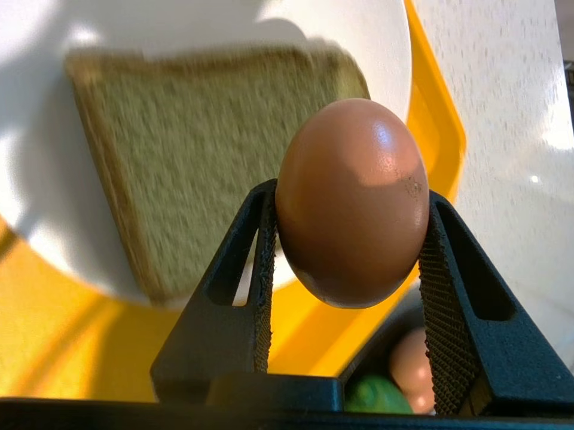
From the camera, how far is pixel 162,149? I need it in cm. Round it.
Close to 16 cm.
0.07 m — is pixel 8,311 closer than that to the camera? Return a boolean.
false
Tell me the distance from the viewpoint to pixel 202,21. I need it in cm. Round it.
It's about 16 cm away.
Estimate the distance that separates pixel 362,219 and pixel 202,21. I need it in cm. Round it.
About 11 cm.
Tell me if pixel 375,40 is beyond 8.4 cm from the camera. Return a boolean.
true
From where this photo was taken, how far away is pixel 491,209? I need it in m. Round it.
0.36 m.
